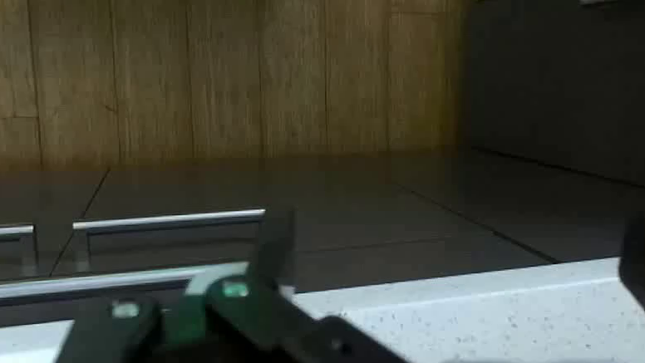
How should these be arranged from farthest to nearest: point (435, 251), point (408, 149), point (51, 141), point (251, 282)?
point (408, 149) → point (51, 141) → point (435, 251) → point (251, 282)

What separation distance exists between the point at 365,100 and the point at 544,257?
32.50 inches

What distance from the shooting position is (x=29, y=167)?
1.198m

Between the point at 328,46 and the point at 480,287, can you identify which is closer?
the point at 480,287

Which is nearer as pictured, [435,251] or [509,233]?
[435,251]

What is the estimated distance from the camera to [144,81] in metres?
1.231

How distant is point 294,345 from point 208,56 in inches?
47.90

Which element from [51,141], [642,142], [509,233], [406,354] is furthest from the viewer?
[51,141]

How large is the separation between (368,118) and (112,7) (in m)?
0.572

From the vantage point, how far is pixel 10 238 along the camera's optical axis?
0.559 meters

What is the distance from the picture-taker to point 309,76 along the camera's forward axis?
1.310 m

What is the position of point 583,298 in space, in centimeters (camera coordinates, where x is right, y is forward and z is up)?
(17.9, 41.5, -8.0)

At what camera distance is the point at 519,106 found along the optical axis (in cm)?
117.2

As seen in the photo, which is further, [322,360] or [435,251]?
[435,251]

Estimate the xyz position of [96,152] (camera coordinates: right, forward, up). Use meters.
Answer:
(-0.449, 1.227, 0.058)

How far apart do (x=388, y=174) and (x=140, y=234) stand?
499 mm

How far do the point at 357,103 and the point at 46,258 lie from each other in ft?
2.874

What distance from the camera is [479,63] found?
1320 millimetres

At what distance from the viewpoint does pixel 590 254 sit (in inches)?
22.94

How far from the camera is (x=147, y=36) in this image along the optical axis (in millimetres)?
1220

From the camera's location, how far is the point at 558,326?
16.23 inches

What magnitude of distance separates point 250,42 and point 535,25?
568 millimetres

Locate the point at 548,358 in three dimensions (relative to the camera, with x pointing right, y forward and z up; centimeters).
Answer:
(15.4, 41.3, -12.1)
